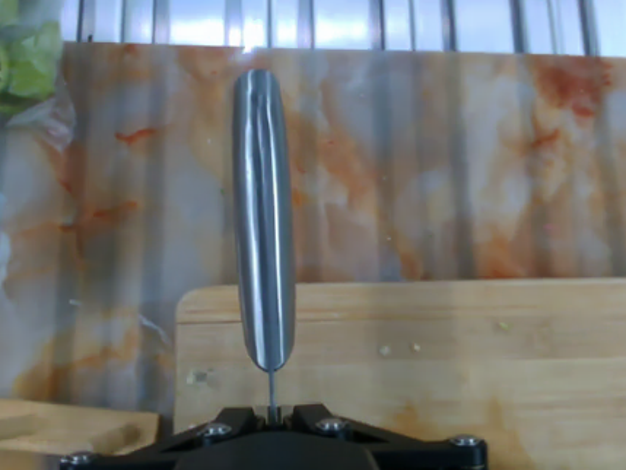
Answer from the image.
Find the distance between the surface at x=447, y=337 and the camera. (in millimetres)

317 millimeters.

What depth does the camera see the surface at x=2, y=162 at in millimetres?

334 millimeters.

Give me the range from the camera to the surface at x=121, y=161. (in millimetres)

340 millimeters.

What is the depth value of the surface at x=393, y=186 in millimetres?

353 millimeters.

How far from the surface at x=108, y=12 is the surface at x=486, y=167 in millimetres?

223 millimeters.

